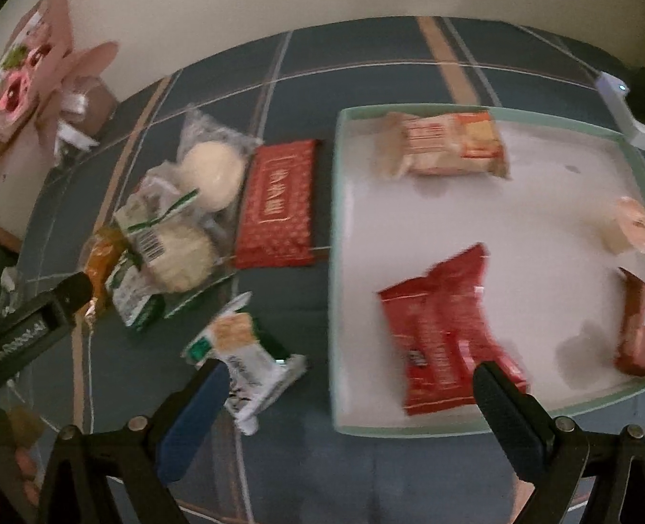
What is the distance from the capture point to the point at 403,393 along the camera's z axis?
175mm

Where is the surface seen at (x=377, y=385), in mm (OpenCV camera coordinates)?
(36, 83, 182)

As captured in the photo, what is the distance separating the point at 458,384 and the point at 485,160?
151 mm

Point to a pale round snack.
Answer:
[634,226]

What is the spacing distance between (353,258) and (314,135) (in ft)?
0.454

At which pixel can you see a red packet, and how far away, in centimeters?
(279, 204), 24.3 centimeters

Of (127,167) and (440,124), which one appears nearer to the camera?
(440,124)

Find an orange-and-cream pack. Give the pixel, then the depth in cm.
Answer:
[443,144], 18.2 cm

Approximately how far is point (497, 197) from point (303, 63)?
0.989 feet

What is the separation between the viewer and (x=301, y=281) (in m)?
0.224

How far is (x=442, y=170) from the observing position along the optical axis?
0.629 feet

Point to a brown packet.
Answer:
(643, 325)

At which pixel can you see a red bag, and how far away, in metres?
(443,335), 0.151 metres

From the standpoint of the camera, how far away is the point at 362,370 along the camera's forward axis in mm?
188

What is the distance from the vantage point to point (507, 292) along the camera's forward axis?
6.91 inches

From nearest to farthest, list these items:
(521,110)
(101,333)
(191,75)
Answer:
1. (521,110)
2. (101,333)
3. (191,75)

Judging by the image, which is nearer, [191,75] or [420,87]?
[420,87]

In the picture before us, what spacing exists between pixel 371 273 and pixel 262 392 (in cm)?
11.2

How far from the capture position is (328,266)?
0.222 metres

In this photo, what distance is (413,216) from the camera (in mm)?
213

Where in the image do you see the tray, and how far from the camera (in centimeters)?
[338, 273], 20.5 centimeters

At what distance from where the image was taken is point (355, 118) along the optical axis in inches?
9.83

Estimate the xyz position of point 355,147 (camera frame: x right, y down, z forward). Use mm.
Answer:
(27, -100, 241)
